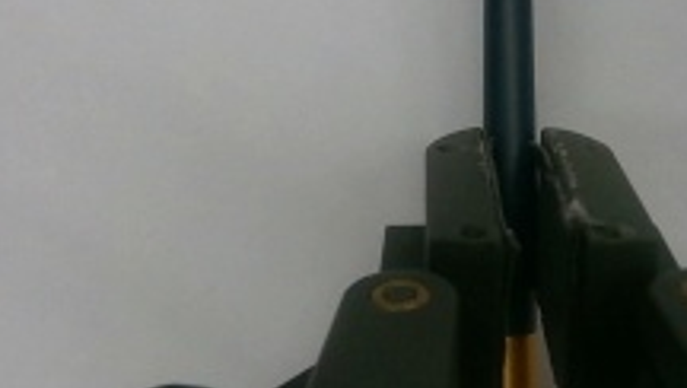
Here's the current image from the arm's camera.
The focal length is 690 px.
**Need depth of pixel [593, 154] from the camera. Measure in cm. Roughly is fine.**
Pixel [593, 154] sits about 9 centimeters away.

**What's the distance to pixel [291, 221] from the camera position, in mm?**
125 millimeters.

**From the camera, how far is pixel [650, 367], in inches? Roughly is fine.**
3 inches.

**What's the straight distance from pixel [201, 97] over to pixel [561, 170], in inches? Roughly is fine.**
Looks like 3 inches.

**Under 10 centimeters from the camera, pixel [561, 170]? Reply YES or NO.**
YES

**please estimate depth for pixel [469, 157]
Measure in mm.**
It's 93 millimeters away.

